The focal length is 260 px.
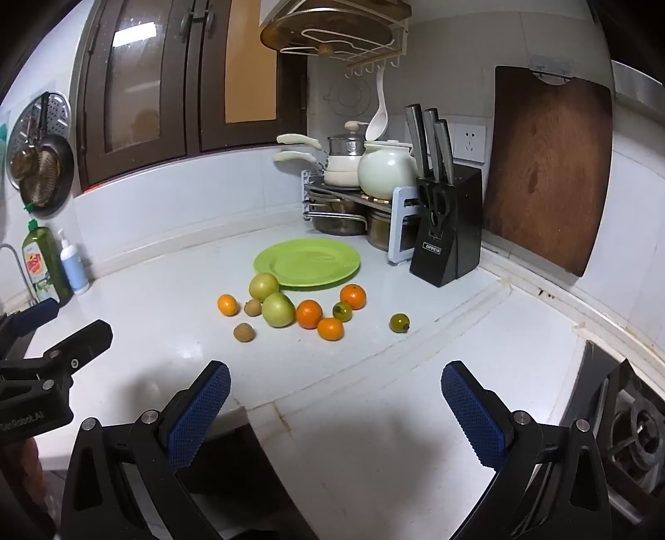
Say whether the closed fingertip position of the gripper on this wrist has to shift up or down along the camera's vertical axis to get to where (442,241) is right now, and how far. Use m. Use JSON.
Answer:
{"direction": "up", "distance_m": 0.117}

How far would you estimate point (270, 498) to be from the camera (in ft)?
0.560

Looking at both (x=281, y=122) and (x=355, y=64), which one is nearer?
(x=355, y=64)

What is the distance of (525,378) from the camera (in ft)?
0.889

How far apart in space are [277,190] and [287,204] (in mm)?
60

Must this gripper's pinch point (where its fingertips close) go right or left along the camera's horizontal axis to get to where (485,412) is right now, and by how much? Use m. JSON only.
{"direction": "right", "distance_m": 0.050}

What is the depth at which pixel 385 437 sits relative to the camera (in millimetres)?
226

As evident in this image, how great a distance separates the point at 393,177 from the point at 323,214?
0.232 metres

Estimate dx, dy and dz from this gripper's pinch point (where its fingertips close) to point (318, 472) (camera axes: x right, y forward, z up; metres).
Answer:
(-0.018, 0.065, -0.139)

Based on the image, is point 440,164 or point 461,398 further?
point 440,164

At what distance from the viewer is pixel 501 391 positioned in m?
0.260

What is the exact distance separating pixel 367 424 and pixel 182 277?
19.33 inches

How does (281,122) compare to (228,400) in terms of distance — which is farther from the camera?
(281,122)

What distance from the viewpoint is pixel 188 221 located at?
640mm

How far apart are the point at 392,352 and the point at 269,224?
594mm

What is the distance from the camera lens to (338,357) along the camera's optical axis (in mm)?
328

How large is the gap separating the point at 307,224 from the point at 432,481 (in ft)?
2.458

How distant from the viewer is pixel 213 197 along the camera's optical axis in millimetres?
650

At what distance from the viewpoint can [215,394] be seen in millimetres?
89

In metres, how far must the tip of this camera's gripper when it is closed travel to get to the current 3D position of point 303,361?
0.205

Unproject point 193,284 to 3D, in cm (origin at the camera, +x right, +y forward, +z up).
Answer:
(-30.3, 48.1, 0.0)

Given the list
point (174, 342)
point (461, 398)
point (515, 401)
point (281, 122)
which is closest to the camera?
point (461, 398)

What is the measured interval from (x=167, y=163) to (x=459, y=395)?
2.729 ft

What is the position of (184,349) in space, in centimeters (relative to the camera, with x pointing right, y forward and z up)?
(-22.5, 32.3, -9.6)

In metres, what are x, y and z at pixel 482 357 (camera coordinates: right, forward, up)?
(0.209, 0.315, -0.104)

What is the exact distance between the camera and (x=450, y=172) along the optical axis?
1.164ft

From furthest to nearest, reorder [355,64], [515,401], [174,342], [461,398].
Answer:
[355,64]
[174,342]
[515,401]
[461,398]
